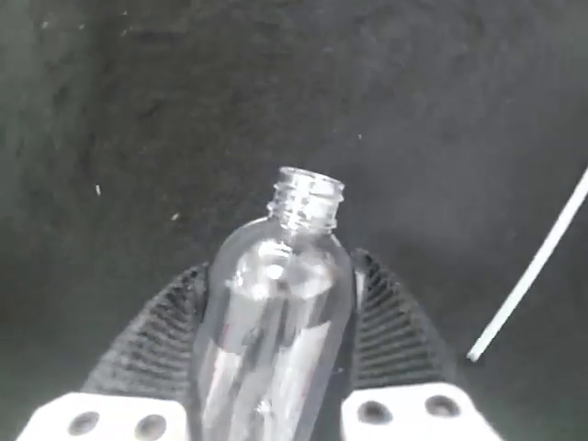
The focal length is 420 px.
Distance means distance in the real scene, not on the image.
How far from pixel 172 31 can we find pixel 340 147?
0.230 ft

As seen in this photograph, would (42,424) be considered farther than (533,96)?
No

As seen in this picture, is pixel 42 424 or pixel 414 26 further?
pixel 414 26

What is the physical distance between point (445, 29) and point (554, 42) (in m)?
0.04

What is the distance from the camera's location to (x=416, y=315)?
10.0cm

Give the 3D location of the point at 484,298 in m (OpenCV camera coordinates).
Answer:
(0.069, 0.029, 0.148)

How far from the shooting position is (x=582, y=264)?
5.76 inches

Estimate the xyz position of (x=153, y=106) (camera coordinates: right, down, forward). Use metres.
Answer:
(-0.047, -0.038, 0.146)

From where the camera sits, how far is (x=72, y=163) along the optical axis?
0.488ft

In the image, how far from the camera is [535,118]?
14.2cm

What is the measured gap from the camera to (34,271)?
153mm

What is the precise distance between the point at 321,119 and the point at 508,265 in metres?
0.08

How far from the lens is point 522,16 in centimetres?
14.0

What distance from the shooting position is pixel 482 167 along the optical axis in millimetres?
144

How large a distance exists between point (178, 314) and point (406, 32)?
4.55 inches

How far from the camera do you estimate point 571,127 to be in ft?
0.47

